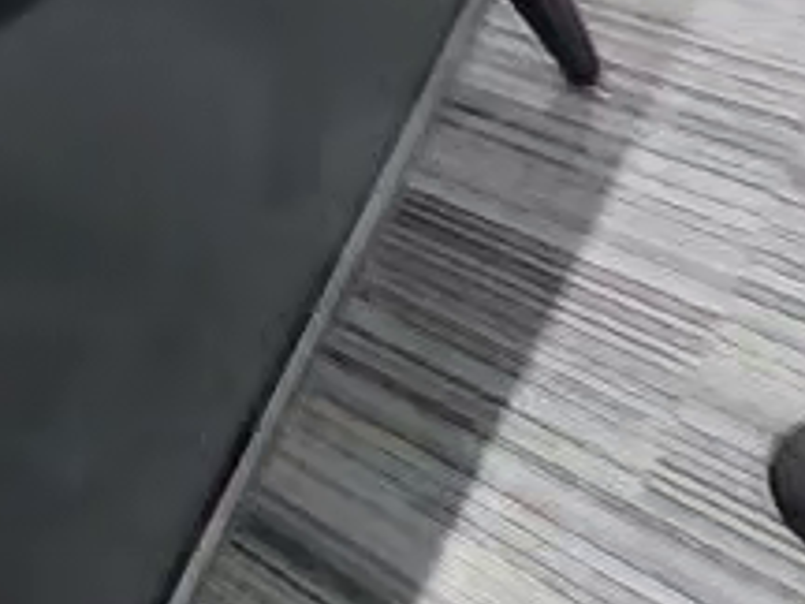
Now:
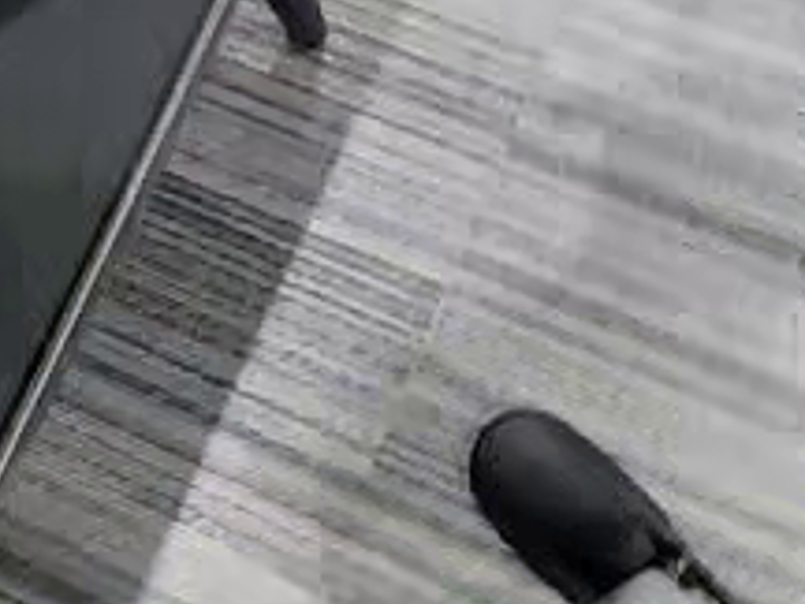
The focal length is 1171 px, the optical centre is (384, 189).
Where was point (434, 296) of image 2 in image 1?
[708, 325]
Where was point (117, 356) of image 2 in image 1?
[391, 366]
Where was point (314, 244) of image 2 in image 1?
[584, 270]
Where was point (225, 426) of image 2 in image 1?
[499, 442]
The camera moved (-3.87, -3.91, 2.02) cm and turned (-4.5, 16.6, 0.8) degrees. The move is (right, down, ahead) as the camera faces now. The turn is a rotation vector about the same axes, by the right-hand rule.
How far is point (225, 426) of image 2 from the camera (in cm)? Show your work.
Same point in image 1: (499, 442)
Lens distortion: small
Without the rotation = (499, 442) rotated by (4.5, -16.6, -0.8) degrees = (160, 350)
Shift in y = 350 − 426 = -76 px
Pixels from centre = 350 − 189 = 161 px
Depth = (focal length × move down − pixels from centre × move ahead) ÷ shift = (1171 × (-3.91) − 161 × 2.02) ÷ (-76) = (-4578.61 − 325.22) ÷ (-76) = -4903.83 ÷ (-76) = 64.5 cm
